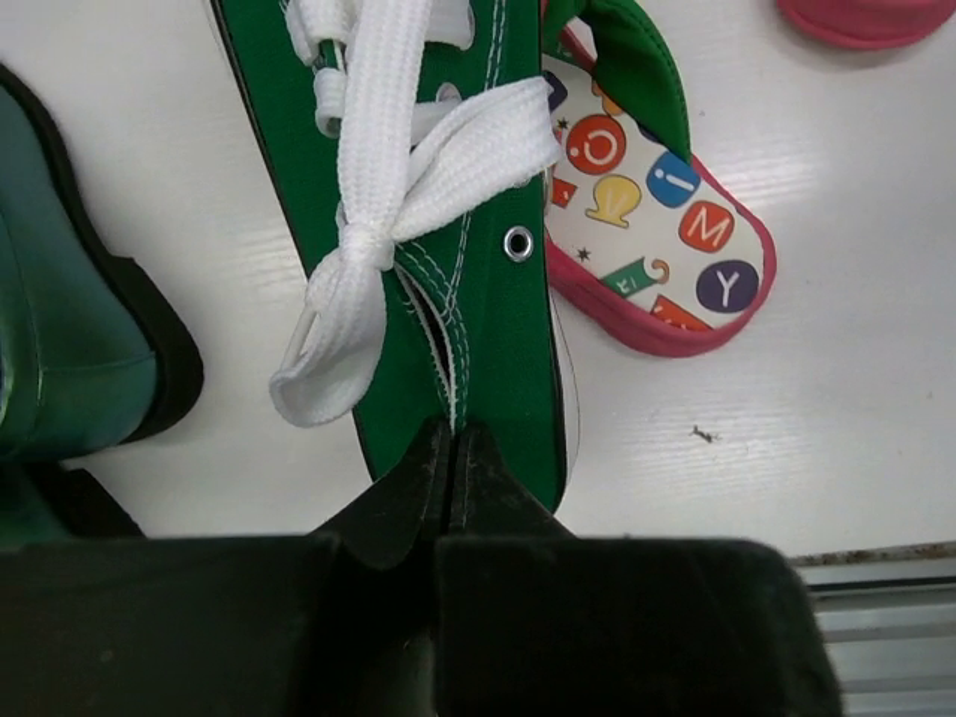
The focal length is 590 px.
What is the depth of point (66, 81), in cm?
30.1
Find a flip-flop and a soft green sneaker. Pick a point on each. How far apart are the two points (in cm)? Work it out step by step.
Flip-flop: at (655, 253), depth ~ 26.0 cm
Soft green sneaker: at (100, 366), depth ~ 25.1 cm
Offset in the image plane ~ 24.7 cm
Depth offset = 26.0 - 25.1 = 0.9 cm
Total distance = sqrt(offset in the image plane**2 + depth offset**2) = sqrt(24.7**2 + 0.9**2) = 24.7 cm
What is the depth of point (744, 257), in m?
0.257
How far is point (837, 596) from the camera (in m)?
0.308
